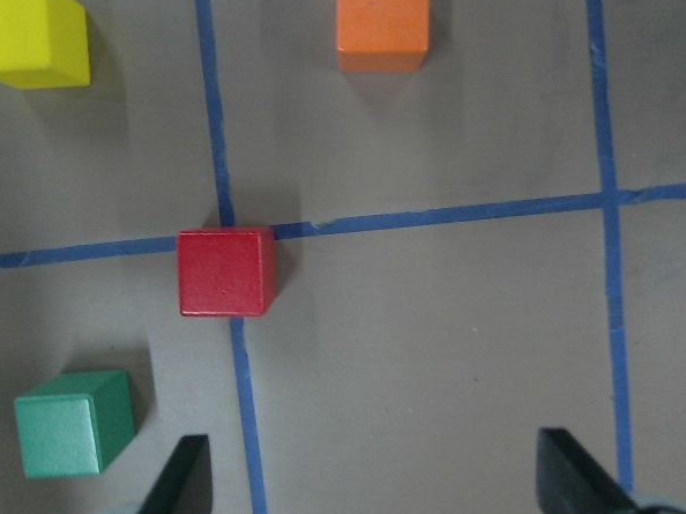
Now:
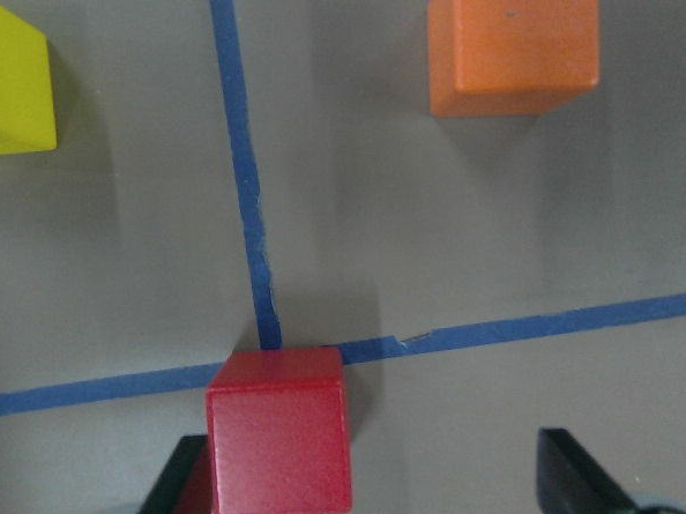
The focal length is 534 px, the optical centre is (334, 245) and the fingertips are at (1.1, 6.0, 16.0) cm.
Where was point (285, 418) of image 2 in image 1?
[225, 254]
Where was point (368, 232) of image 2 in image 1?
[295, 150]
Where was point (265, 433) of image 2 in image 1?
[212, 263]
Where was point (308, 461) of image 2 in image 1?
[239, 282]
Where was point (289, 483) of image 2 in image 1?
[226, 294]
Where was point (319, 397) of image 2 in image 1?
[245, 242]
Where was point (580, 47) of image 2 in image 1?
[415, 25]
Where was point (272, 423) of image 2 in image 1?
[217, 257]
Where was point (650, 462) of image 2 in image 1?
[485, 318]
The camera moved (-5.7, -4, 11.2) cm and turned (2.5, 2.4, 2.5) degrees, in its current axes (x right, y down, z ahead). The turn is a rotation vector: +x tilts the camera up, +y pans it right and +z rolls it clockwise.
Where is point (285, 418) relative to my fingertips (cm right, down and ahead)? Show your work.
In image 1: (225, 254)
Lens distortion: small
Corrected for the turn = (225, 254) rotated by (-2.5, -2.4, -2.5) degrees = (202, 283)
Shift in y = 283 - 418 = -135 px
Pixels from centre = 283 - 245 = 38 px
Depth = (focal length * move down - pixels from centre * move ahead) / shift = (534 * (-4) - 38 * 11.2) / (-135) = (-2136 - 425.6) / (-135) = -2561.6 / (-135) = 19.0 cm
Right of the camera = (x - centre x) * depth / focal length = (285 - 334) * 19.0 / 534 = -1.7 cm
Down from the camera = (y - centre y) * depth / focal length = (418 - 245) * 19.0 / 534 = 6.2 cm
Offset = (right, down, depth) - fingertips = (-1.7, 6.2, 19.0) - (1.1, 6.0, 16.0) = (-2.8, 0.2, 3.0) cm
Is that point where the fingertips would close? no
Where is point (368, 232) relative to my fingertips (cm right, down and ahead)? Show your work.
In image 1: (295, 150)
Lens distortion: small
Corrected for the turn = (295, 150) rotated by (-2.5, -2.4, -2.5) degrees = (269, 176)
Shift in x = 269 - 368 = -99 px
Pixels from centre = 269 - 334 = -65 px
Depth = (focal length * move right - pixels from centre * move ahead) / shift = (534 * (-5.7) - (-65) * 11.2) / (-99) = (-3043.8 - (-728)) / (-99) = -2315.8 / (-99) = 23.4 cm
Right of the camera = (x - centre x) * depth / focal length = (368 - 334) * 23.4 / 534 = 1.5 cm
Down from the camera = (y - centre y) * depth / focal length = (232 - 245) * 23.4 / 534 = -0.6 cm
Offset = (right, down, depth) - fingertips = (1.5, -0.6, 23.4) - (1.1, 6.0, 16.0) = (0.4, -6.6, 7.4) cm
Is that point where the fingertips would close? no
